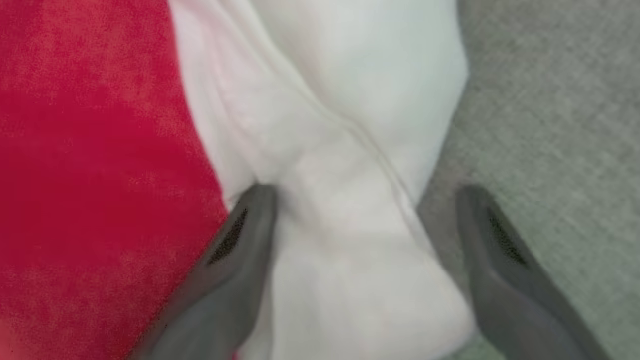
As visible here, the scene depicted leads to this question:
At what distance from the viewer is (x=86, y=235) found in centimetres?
9.6

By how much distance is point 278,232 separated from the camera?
0.10 meters

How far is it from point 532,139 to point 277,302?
0.195 ft

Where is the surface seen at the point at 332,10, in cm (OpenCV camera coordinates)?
(0.2, -3.0, 8.5)

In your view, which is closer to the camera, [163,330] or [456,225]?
[163,330]

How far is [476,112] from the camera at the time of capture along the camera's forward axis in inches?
3.63

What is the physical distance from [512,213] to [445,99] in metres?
0.03

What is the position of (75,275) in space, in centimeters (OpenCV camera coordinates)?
(-4.6, 1.8, 9.4)

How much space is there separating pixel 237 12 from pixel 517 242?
65mm

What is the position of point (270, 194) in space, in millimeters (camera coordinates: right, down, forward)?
(-10, 3, 96)

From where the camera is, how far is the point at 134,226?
9.7cm

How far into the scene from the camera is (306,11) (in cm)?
8.6

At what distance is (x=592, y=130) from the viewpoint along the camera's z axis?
0.305 ft

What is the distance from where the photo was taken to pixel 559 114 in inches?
3.64

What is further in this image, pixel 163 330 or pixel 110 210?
pixel 110 210

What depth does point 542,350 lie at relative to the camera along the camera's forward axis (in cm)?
6.8

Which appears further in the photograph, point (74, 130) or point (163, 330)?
point (74, 130)

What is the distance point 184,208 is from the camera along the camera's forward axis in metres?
0.10

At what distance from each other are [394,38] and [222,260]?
1.97 inches
